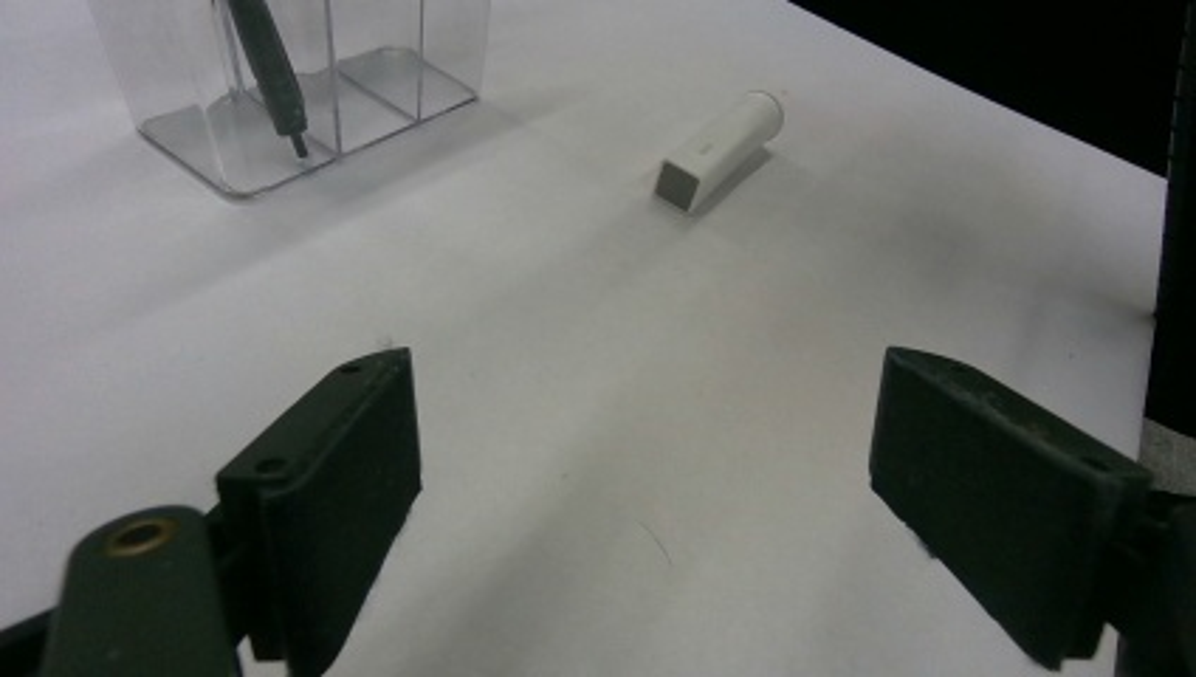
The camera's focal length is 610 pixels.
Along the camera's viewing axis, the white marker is 10.3 inches out.
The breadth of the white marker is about 1.0 inches.
